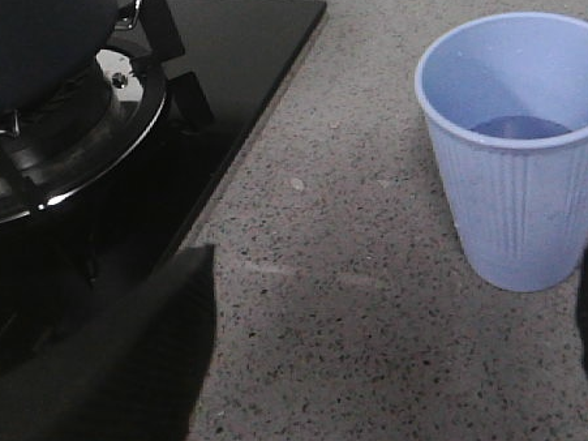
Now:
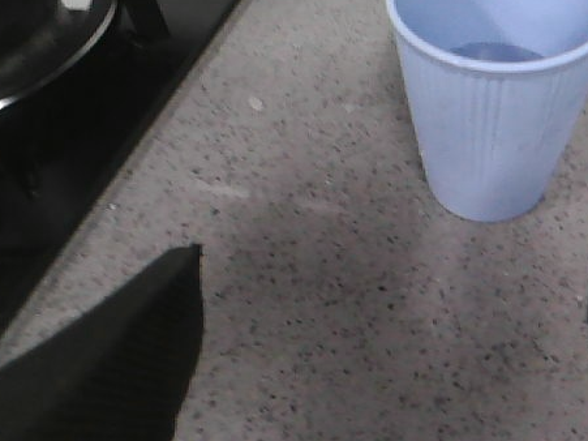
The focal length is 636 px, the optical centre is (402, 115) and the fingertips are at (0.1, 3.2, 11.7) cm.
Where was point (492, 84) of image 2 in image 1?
[517, 159]
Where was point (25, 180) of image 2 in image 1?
[86, 270]
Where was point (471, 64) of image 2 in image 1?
[496, 142]
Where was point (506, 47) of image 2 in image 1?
[531, 120]
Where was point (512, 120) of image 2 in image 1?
[539, 193]
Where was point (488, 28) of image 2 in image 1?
[512, 102]
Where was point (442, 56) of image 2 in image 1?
[469, 136]
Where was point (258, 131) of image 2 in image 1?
[301, 210]
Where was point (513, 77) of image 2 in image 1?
[535, 153]
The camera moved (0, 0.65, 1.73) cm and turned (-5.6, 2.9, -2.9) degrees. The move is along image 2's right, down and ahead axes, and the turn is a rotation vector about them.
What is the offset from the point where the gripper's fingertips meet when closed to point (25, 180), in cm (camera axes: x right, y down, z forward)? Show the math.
Match in image 1: (86, 270)
Lens distortion: small
Corrected for the turn = (86, 270) rotated by (5.6, -2.9, 2.9) degrees = (45, 192)
Shift in x = 45 − 25 = 20 px
Pixels from centre = 45 − 402 = -357 px
Depth = (focal length × move right − pixels from centre × move ahead) ÷ shift = (636 × 0 − (-357) × 1.73) ÷ 20 = (0 − (-617.61)) ÷ 20 = 617.61 ÷ 20 = 30.9 cm
Right of the camera ≈ -18.1 cm
Down from the camera ≈ 3.1 cm
From the fingertips = (right, down, depth) − fingertips = (-18.1, 3.1, 30.9) − (0.1, 3.2, 11.7) = (-18.2, -0.1, 19.2) cm
Would closing now pinch that exact spot? no
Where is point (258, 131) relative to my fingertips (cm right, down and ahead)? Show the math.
Match in image 1: (301, 210)
Lens distortion: small
Corrected for the turn = (301, 210) rotated by (5.6, -2.9, 2.9) degrees = (266, 142)
Shift in y = 142 − 131 = 11 px
Pixels from centre = 142 − 115 = 27 px
Depth = (focal length × move down − pixels from centre × move ahead) ÷ shift = (636 × 0.65 − 27 × 1.73) ÷ 11 = (413.4 − 46.71) ÷ 11 = 366.69 ÷ 11 = 33.3 cm
Right of the camera = (x − centre x) × depth ÷ focal length = (258 − 402) × 33.3 ÷ 636 = -7.5 cm
Down from the camera = (y − centre y) × depth ÷ focal length = (131 − 115) × 33.3 ÷ 636 = 0.8 cm
From the fingertips = (right, down, depth) − fingertips = (-7.5, 0.8, 33.3) − (0.1, 3.2, 11.7) = (-7.6, -2.4, 21.6) cm
Would closing now pinch that exact spot? no
